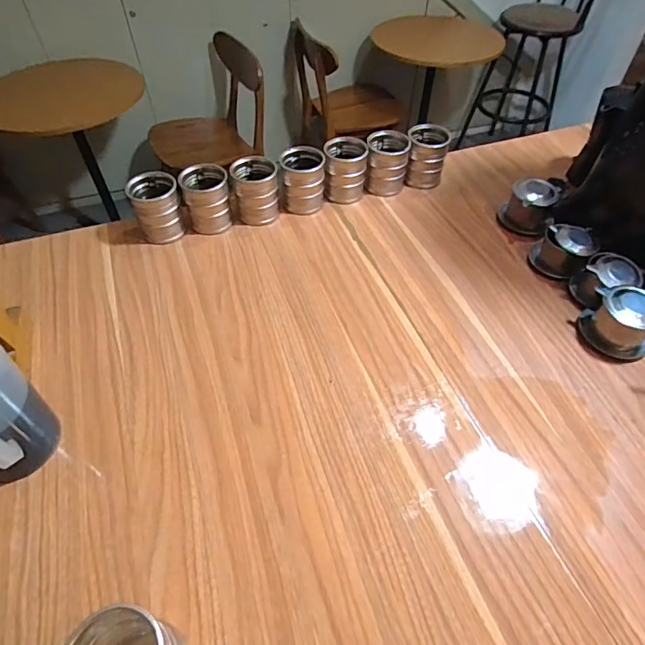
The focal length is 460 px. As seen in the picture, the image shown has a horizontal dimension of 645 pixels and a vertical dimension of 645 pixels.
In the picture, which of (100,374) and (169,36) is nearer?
(100,374)

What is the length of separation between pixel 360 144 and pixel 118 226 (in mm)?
433

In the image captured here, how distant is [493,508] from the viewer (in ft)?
1.60

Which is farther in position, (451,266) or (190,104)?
(190,104)

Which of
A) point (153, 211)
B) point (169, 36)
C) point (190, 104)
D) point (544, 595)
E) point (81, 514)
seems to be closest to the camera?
point (544, 595)

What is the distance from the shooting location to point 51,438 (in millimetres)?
537

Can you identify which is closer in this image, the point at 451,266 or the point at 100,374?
the point at 100,374

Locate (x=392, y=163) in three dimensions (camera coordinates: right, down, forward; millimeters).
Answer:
(122, -279, 804)

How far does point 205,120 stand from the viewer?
213.5cm

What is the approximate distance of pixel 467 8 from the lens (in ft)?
7.75

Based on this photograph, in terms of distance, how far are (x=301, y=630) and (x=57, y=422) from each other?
364 millimetres

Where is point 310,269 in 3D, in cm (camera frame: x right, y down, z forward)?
(-1.9, -8.3, 71.4)

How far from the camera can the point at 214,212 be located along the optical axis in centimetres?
75.8

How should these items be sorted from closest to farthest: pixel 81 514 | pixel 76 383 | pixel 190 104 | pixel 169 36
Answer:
pixel 81 514
pixel 76 383
pixel 169 36
pixel 190 104

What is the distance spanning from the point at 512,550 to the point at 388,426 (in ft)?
0.58

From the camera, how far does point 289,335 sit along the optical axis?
633 mm

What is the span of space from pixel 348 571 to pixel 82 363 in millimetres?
422

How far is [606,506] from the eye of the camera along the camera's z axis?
1.607 feet

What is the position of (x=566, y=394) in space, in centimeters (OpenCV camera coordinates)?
(31.0, 9.1, 57.9)

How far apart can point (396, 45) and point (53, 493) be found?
2346 millimetres

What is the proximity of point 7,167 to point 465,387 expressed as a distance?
7.595ft

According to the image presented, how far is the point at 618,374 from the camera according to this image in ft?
1.97

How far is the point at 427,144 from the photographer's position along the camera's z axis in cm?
79.9
